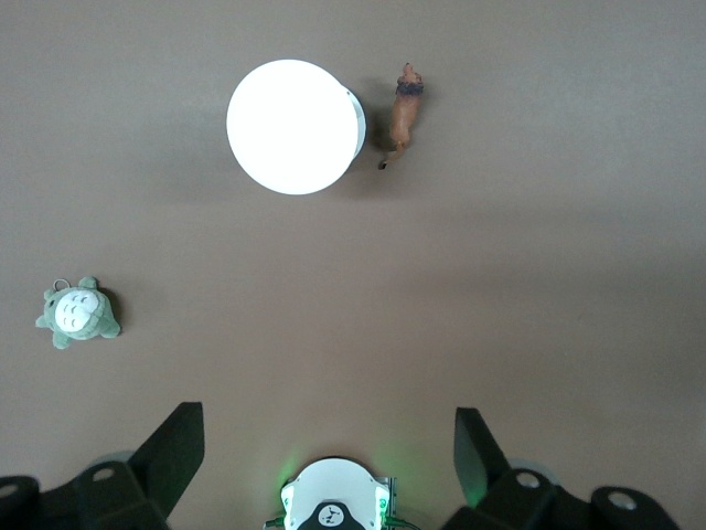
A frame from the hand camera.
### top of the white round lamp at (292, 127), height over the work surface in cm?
23.5 cm

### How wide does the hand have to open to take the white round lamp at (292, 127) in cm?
11.6 cm

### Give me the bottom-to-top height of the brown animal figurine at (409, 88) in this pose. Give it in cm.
7.5 cm

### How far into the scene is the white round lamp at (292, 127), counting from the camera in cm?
37.6 cm

